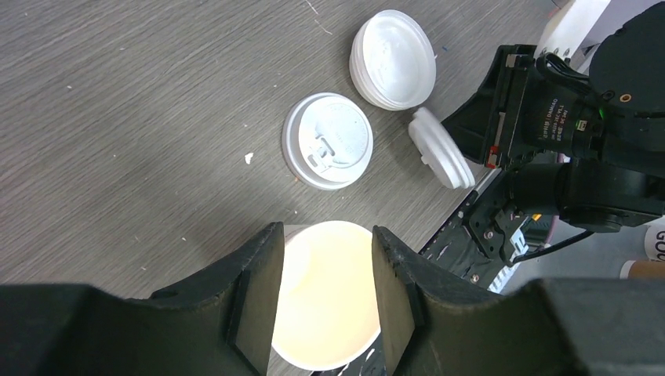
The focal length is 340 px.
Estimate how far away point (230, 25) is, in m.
0.279
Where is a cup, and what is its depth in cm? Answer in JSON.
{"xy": [326, 320], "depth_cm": 21.6}
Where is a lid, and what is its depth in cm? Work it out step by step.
Location: (326, 136)
Opposite edges: (312, 186), (342, 96)
Size in pixels = sqrt((342 - 312)^2 + (186 - 96)^2) = 95 px
Physical size ≈ 8.6 cm
Distance = focal length * physical size / size in pixels = 340 * 8.6 / 95 = 30.8 cm
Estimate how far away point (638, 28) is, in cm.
16.7
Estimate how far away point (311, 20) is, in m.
0.311
